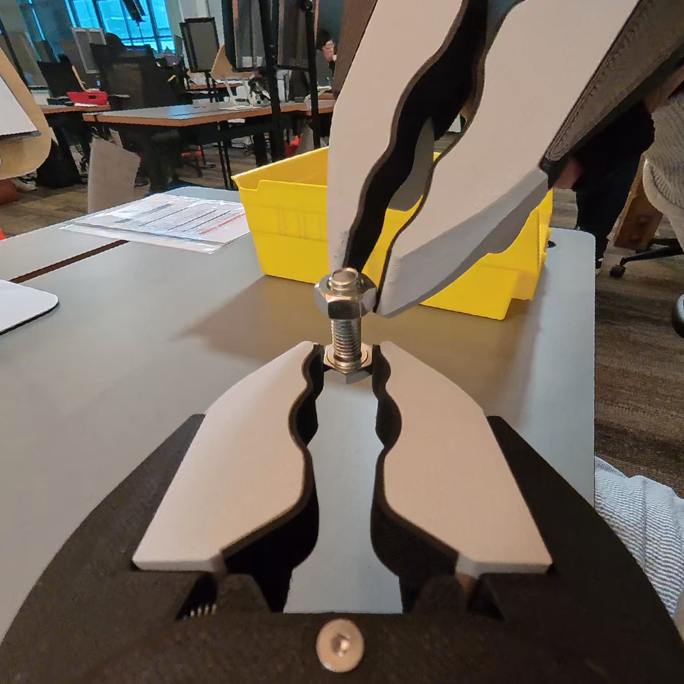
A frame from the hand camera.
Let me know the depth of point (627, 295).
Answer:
197.9 centimeters
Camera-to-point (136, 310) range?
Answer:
39.9 centimeters
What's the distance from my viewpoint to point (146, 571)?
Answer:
6.0 centimeters
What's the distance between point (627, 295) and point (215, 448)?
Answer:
239.3 centimeters
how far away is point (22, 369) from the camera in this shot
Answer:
31.7 centimeters
